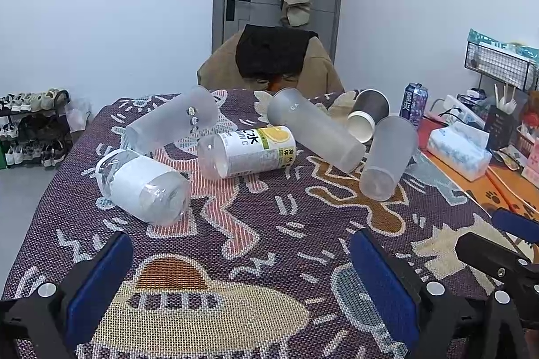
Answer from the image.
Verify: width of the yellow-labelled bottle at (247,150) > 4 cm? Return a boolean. True
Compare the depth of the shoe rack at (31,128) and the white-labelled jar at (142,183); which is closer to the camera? white-labelled jar
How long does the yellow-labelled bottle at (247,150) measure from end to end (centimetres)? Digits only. 13.8
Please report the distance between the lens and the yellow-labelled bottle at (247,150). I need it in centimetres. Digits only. 36.0
